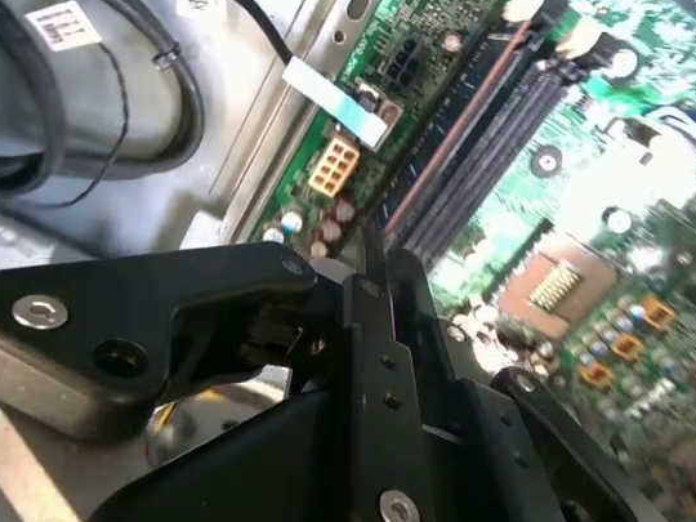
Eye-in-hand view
Input: Report the depth value at point (61, 236).
A: 21.3 centimeters B: 11.1 centimeters
Output: A: 21.3 centimeters
Input: Can you tell if point (169, 116) is more than 10 centimeters away from the camera?
A: Yes B: No
Output: A: Yes
Input: In this image, which is closer: point (183, 290) or point (459, 193)?
A: point (183, 290) B: point (459, 193)
Output: A: point (183, 290)
Input: What distance separates point (599, 112) from the camera?
A: 4.9 centimeters B: 11.6 centimeters C: 7.6 centimeters D: 17.8 centimeters
Output: D: 17.8 centimeters
Input: Is it the case that point (139, 455) lies farther from the camera than point (618, 182)?
A: No B: Yes
Output: A: No
Input: Length of the straight line joining point (618, 182) and point (459, 193)?
A: 9.2 centimeters B: 2.7 centimeters C: 6.1 centimeters D: 4.1 centimeters
Output: C: 6.1 centimeters
